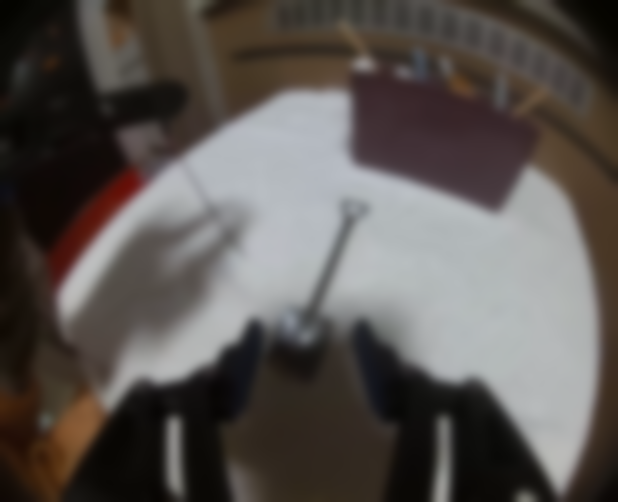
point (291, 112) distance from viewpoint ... 33.5 cm.
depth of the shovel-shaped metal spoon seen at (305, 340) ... 12.7 cm.
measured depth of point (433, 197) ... 20.3 cm.
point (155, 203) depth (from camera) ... 23.3 cm.
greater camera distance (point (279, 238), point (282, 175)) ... Point (282, 175).
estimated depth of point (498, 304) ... 13.6 cm.
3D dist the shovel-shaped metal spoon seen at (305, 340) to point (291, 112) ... 35.6 cm.
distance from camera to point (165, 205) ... 22.7 cm.
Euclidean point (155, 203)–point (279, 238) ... 17.2 cm.
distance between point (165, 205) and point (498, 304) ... 33.3 cm.
